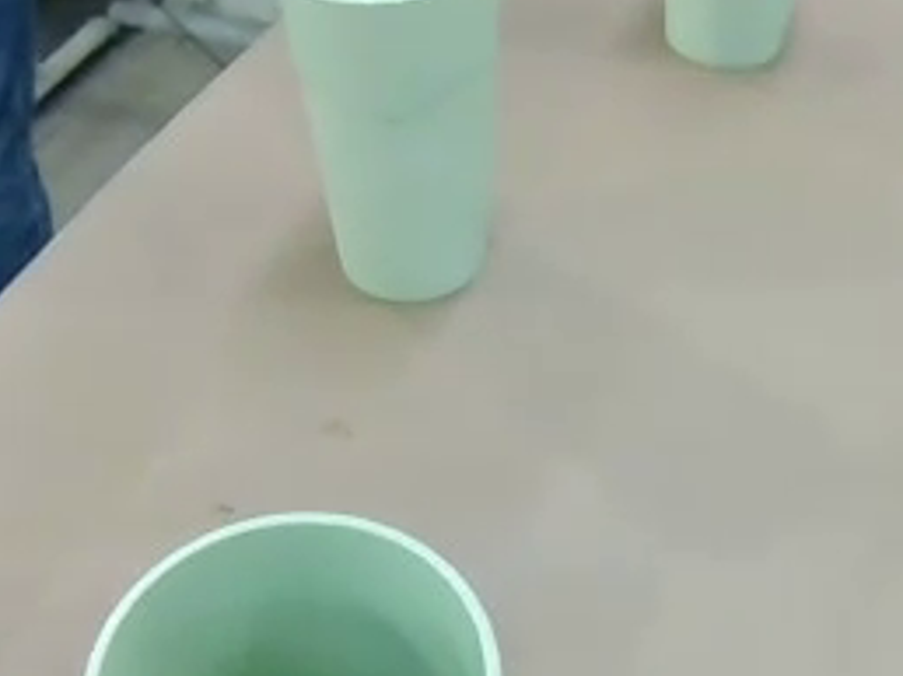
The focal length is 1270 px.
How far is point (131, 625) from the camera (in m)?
0.27
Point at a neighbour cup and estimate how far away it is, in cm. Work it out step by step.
Pixel: (428, 141)
Edge pixels: (306, 96), (498, 96)
Span in the image = 498 − 306 = 192 px
Real span ≈ 7.6 cm
Depth = focal length × real span ÷ span in the image = 1270 × 7.6 ÷ 192 = 50.3 cm
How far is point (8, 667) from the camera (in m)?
0.45
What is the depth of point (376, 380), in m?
0.53
